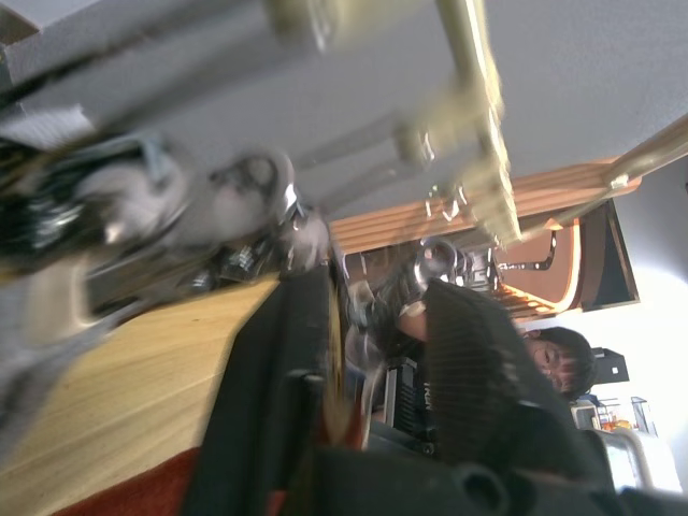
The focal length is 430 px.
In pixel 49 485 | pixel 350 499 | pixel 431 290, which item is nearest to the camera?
pixel 350 499

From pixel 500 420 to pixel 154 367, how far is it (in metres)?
0.32

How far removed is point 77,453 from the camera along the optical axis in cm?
25.0

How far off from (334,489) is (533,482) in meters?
0.02

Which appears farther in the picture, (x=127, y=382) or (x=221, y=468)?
(x=127, y=382)

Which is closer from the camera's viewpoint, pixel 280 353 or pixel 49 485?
pixel 280 353

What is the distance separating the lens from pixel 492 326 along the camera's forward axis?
78 mm

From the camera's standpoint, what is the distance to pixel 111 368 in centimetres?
28.8

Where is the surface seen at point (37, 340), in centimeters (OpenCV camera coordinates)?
(-9.7, 2.5, 13.2)

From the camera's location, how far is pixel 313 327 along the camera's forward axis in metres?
0.07

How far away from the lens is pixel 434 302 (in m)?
0.09

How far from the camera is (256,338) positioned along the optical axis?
2.78 inches

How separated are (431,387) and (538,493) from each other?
3.3 cm

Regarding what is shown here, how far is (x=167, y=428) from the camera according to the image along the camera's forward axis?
1.057ft

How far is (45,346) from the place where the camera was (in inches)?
5.26

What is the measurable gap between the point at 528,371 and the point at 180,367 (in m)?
0.34

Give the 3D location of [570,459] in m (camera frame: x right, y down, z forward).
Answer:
(0.032, 0.029, 0.060)

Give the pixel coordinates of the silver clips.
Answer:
(274, 203)
